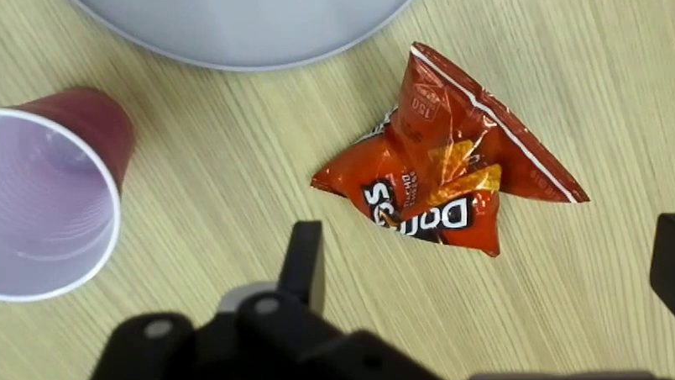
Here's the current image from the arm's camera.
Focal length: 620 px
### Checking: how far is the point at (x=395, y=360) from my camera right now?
About 0.09m

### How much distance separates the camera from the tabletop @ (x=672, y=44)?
About 0.40m

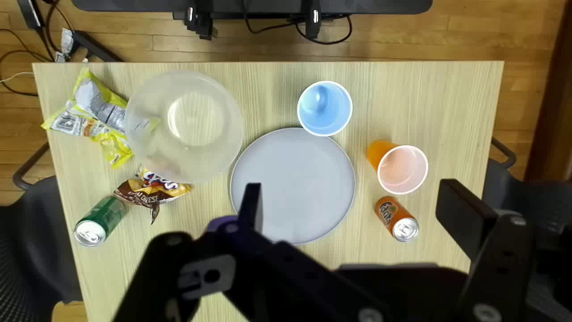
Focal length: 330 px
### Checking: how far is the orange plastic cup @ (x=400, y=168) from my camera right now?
About 0.69m

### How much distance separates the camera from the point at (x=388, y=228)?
About 0.65m

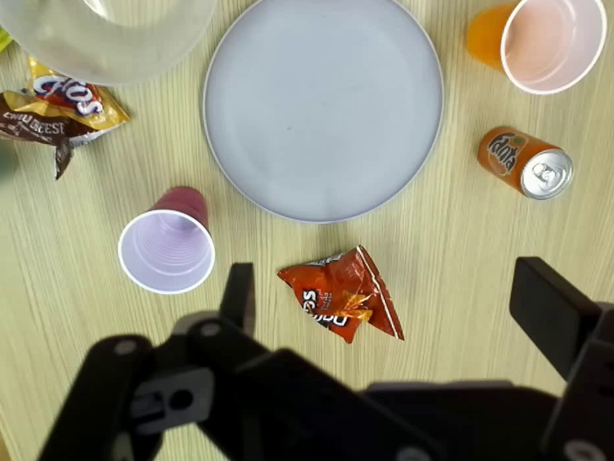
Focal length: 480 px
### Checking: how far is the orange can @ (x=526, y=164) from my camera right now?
About 0.48m

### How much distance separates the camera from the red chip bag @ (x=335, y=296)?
About 0.58m

